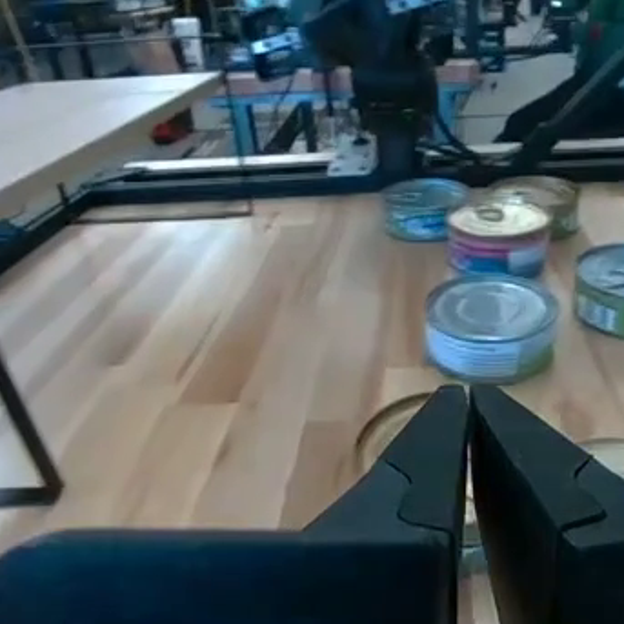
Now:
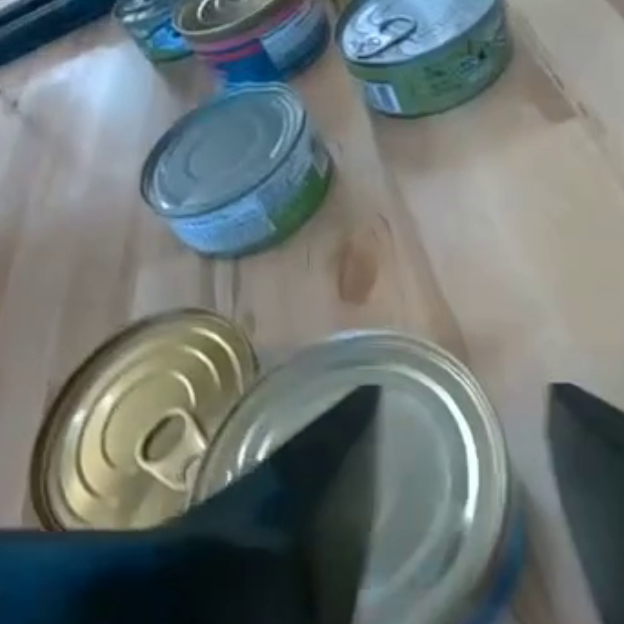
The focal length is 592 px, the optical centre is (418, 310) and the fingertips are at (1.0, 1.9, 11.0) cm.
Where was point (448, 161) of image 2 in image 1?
out of view
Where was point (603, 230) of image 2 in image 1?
out of view
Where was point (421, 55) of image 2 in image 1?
out of view
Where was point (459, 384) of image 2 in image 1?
out of view
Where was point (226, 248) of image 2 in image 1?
[469, 373]
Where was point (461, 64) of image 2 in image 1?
out of view
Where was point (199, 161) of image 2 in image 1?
[465, 308]
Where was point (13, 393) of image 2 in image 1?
[271, 419]
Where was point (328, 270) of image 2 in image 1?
[555, 412]
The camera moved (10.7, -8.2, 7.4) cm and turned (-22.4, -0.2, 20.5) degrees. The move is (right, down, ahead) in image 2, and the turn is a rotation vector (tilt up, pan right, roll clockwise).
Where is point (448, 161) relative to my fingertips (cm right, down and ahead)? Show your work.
Match in image 1: out of view, so can't triangulate
Depth by eye ~ 26.2 cm
Right of the camera = (x - centre x) * depth / focal length = (448 - 418) * 26.2 / 592 = 1.3 cm
Down from the camera = (y - centre y) * depth / focal length = (161 - 310) * 26.2 / 592 = -6.6 cm
From the fingertips = (right, down, depth) - fingertips = (1.3, -6.6, 26.2) - (1.0, 1.9, 11.0) = (0.3, -8.5, 15.2) cm
Between the fingers? no
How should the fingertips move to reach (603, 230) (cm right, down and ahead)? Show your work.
Match in image 1: out of view, so can't triangulate
Depth by eye ~ 21.5 cm
Right of the camera = (x - centre x) * depth / focal length = (603 - 418) * 21.5 / 592 = 6.7 cm
Down from the camera = (y - centre y) * depth / focal length = (230 - 310) * 21.5 / 592 = -2.9 cm
From the fingertips = (right, down, depth) - fingertips = (6.7, -2.9, 21.5) - (1.0, 1.9, 11.0) = (5.7, -4.8, 10.5) cm
Between the fingers? no
